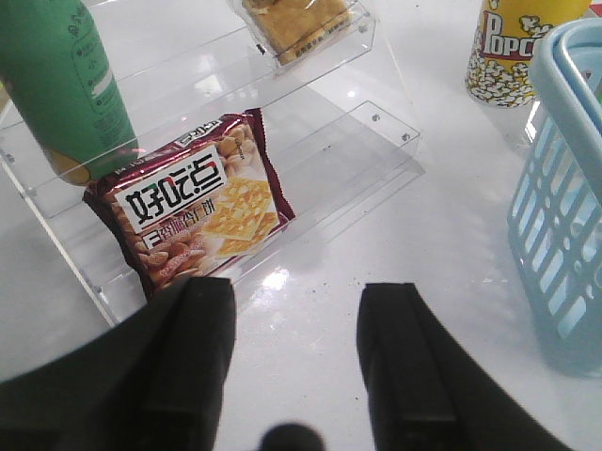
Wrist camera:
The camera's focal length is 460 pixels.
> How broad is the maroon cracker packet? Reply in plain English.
From the image, the width of the maroon cracker packet is estimated at 13.8 centimetres.
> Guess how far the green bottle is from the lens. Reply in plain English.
The green bottle appears at a camera distance of 28.4 centimetres.
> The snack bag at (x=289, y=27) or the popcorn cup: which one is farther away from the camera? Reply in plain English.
Between the snack bag at (x=289, y=27) and the popcorn cup, the object deeper in the scene is the popcorn cup.
